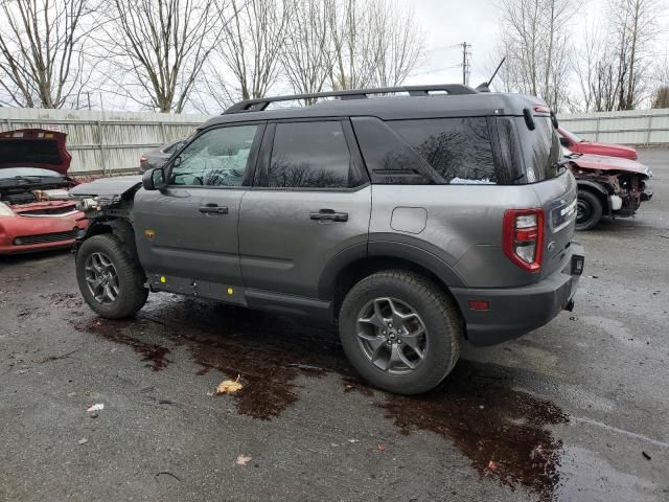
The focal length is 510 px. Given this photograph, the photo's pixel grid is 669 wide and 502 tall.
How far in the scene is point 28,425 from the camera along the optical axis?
10.2ft

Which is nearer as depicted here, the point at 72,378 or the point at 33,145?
the point at 72,378

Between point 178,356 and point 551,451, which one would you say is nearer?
point 551,451

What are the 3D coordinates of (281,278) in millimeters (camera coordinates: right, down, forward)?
(-381, 200, 3693)

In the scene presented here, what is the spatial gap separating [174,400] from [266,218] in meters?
1.37

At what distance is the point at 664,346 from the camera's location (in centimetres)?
404

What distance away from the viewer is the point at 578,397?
329 cm

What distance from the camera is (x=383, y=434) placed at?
2934 millimetres

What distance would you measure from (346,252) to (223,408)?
49.8 inches

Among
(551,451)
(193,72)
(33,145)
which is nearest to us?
(551,451)

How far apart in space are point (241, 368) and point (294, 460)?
1210 mm

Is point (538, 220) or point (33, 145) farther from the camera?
point (33, 145)

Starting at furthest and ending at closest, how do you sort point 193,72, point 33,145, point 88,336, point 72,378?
point 193,72
point 33,145
point 88,336
point 72,378

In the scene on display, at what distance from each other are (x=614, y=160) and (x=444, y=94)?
6.65 metres

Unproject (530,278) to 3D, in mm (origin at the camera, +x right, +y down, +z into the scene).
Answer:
(1133, 160, 2959)

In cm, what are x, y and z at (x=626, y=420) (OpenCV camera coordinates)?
(172, 100, 302)

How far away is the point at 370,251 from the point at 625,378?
201cm

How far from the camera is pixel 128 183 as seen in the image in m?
4.82

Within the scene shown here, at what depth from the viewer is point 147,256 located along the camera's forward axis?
4434 mm

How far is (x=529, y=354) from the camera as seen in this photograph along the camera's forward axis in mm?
3967

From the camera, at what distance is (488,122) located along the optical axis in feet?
9.78

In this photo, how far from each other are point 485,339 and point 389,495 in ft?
3.67

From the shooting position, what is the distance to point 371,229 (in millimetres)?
3219
